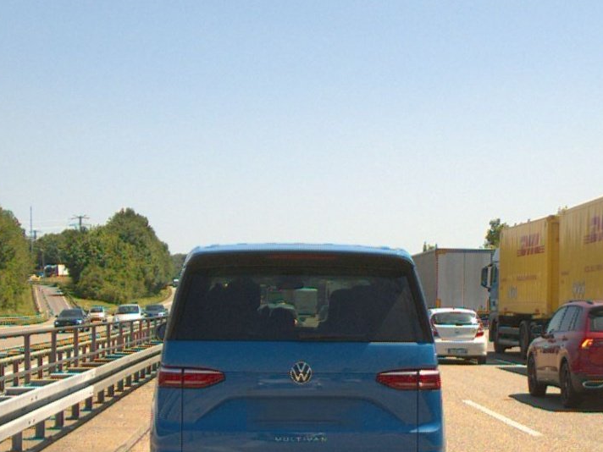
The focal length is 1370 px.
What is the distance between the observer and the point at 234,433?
8.31 m

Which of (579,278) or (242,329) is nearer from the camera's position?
(242,329)

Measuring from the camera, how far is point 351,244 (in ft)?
29.1

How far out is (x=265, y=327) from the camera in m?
8.45

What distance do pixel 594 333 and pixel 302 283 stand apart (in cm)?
1316

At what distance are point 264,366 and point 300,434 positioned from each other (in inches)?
18.0

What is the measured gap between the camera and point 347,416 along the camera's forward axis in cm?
828

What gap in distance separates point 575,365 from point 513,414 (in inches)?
73.8

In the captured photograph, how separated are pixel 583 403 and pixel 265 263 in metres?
14.5

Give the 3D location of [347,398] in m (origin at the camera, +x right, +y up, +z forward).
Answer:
(0.28, -1.01, 8.36)

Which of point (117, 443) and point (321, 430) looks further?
point (117, 443)

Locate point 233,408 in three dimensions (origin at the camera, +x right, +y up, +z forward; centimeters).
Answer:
(-42, -107, 835)

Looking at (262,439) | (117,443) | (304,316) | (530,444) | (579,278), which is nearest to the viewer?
(262,439)

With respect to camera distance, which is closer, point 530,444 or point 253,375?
point 253,375

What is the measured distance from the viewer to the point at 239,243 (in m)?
8.88

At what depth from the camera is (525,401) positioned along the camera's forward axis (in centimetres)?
2211

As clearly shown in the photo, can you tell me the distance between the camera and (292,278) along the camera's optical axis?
8.54m

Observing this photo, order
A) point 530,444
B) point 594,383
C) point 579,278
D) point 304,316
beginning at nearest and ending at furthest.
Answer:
1. point 304,316
2. point 530,444
3. point 594,383
4. point 579,278

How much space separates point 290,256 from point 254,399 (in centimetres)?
87

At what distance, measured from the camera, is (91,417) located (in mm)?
17239

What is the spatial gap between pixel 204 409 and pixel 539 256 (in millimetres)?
31856

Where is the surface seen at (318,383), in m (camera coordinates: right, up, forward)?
(0.11, -0.92, 8.34)

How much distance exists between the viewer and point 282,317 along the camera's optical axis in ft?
28.0
